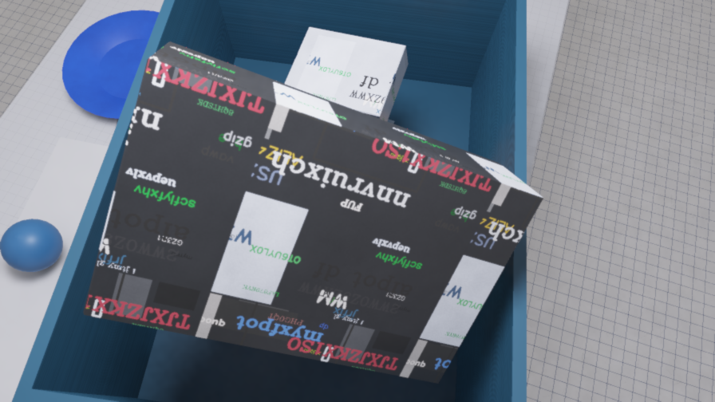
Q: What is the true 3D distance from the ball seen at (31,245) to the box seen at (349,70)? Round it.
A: Approx. 0.33 m
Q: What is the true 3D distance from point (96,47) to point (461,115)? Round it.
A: Approx. 0.44 m
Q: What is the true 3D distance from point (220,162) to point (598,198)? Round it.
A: Approx. 1.40 m
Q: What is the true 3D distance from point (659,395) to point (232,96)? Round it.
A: Approx. 1.37 m
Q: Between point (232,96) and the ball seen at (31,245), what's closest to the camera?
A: Point (232,96)
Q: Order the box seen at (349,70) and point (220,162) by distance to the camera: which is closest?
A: Point (220,162)
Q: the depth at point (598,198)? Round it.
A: Approx. 1.43 m
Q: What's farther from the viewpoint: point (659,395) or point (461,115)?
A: Point (659,395)
